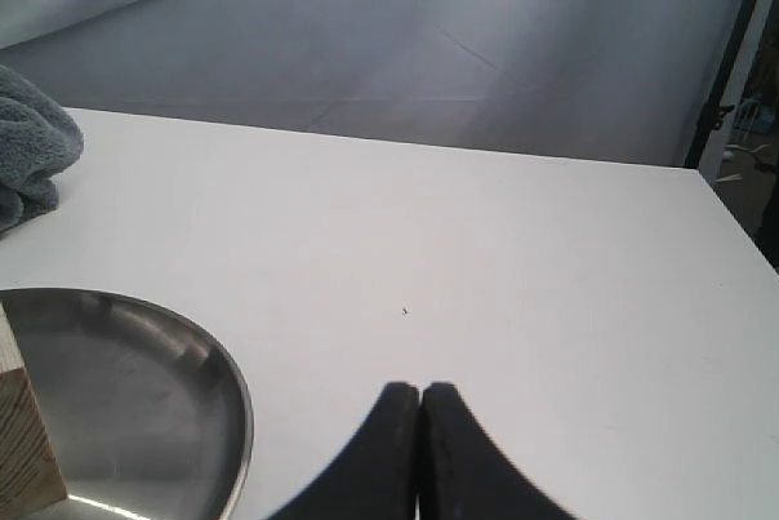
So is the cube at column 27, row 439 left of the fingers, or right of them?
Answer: left
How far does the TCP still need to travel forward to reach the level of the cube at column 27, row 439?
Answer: 125 mm
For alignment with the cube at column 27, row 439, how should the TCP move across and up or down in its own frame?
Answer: left: 157 mm and down: 78 mm
